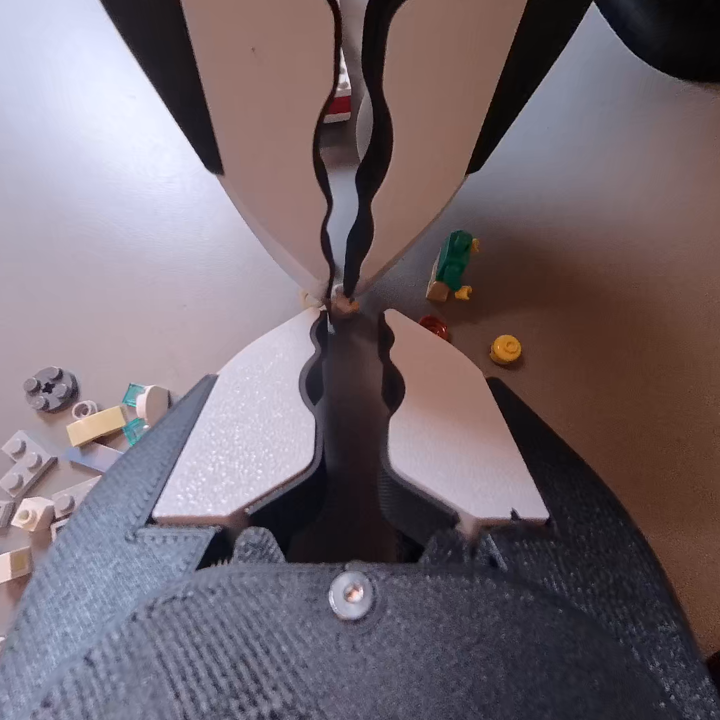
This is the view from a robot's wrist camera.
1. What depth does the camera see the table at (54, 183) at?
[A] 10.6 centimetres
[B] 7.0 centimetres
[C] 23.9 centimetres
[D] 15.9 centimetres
D
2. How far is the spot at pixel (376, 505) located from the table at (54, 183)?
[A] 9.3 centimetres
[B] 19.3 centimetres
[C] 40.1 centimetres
B
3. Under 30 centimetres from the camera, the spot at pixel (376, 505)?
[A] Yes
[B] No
A
